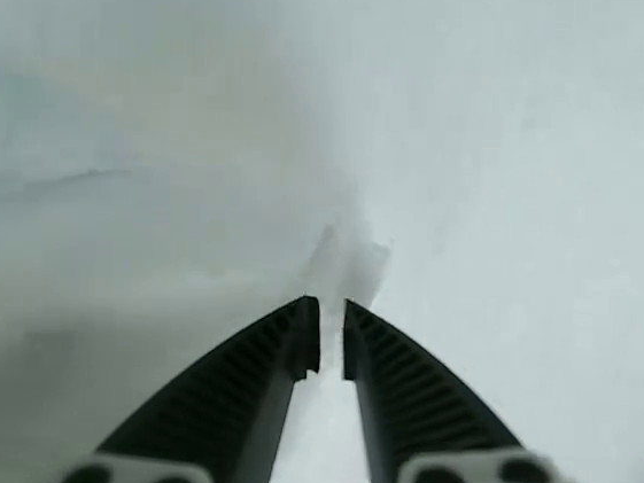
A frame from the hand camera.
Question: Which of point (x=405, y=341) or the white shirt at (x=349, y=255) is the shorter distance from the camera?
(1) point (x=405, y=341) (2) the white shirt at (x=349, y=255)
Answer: 1

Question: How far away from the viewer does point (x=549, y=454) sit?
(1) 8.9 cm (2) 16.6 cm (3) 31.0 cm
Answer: 2

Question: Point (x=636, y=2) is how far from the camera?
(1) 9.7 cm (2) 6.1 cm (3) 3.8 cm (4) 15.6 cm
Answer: 4

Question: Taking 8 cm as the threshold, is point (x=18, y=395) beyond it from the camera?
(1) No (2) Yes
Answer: 2

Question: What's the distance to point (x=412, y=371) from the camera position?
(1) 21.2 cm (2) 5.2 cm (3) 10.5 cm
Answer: 3

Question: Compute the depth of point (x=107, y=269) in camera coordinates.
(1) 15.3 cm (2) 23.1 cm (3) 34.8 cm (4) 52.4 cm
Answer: 1

